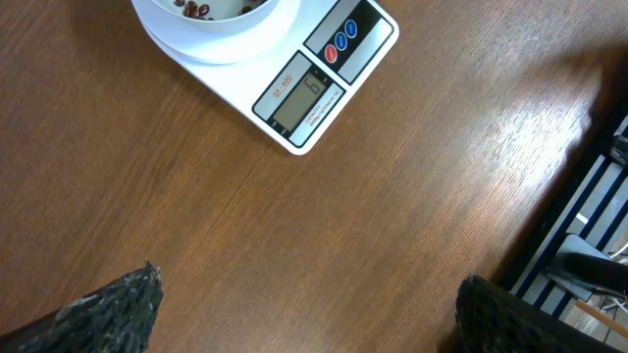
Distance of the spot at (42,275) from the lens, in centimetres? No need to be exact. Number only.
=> 29
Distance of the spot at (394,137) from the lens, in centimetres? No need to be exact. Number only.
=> 30
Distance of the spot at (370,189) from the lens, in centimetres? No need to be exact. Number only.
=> 30
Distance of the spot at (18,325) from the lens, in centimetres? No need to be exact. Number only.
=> 28
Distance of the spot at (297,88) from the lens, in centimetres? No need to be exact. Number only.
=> 28
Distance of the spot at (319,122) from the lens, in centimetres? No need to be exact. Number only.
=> 28
